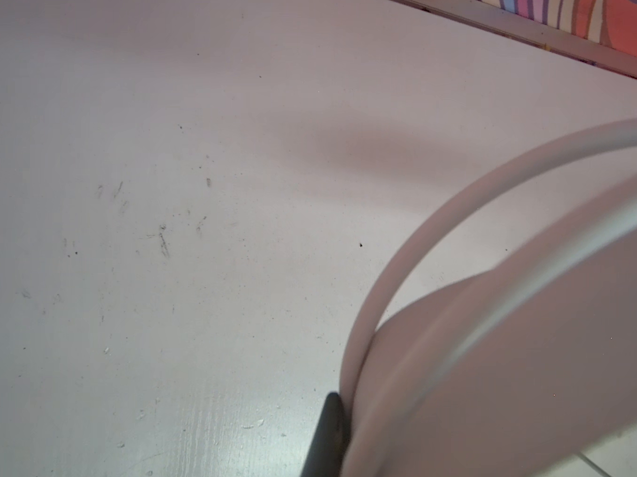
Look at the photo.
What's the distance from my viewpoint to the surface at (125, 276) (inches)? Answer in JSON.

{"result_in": 9.4}

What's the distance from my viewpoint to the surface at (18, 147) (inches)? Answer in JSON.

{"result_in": 8.8}

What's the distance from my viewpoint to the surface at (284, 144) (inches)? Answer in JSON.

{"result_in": 10.0}

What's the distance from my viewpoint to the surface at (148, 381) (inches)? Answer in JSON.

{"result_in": 9.6}

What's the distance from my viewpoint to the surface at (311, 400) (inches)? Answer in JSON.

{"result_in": 10.5}

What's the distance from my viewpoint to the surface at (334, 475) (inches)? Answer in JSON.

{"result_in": 2.6}

